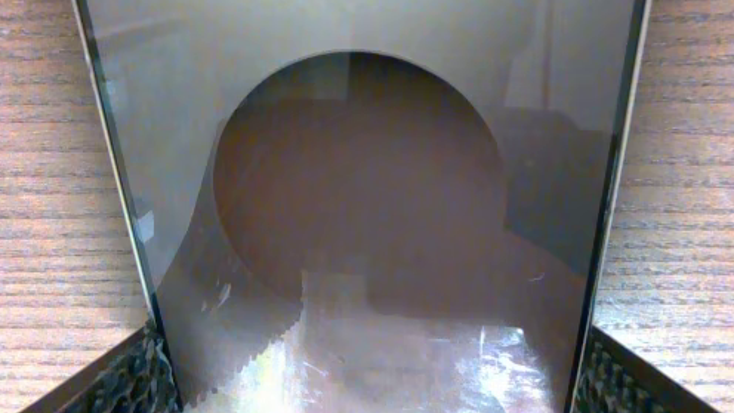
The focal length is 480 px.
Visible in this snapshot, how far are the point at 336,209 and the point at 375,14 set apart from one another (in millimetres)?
30

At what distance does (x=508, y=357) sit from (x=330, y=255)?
1.46 inches

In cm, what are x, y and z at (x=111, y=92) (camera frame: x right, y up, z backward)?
(-3.8, 1.7, -7.2)

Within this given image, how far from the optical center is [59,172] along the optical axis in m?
0.087

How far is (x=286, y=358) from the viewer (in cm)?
8.9

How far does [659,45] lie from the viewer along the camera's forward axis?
0.231 feet

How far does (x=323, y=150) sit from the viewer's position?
7.3 centimetres

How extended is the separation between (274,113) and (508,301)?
4.9 centimetres

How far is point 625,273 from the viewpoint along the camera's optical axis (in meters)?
0.088

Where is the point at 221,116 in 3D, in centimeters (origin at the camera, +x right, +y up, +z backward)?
(-2.2, 1.4, -7.2)

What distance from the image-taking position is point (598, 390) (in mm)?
77

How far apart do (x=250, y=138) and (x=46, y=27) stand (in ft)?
0.124

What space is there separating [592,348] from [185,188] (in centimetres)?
7.3

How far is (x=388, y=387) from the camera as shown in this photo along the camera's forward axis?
9.0cm

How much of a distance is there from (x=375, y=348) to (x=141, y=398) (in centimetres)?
3.8

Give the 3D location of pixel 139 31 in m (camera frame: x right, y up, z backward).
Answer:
(-0.032, 0.025, -0.068)

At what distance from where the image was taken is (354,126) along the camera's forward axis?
0.071m

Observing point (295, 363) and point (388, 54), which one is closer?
point (388, 54)

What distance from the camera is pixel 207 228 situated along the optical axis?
79 mm
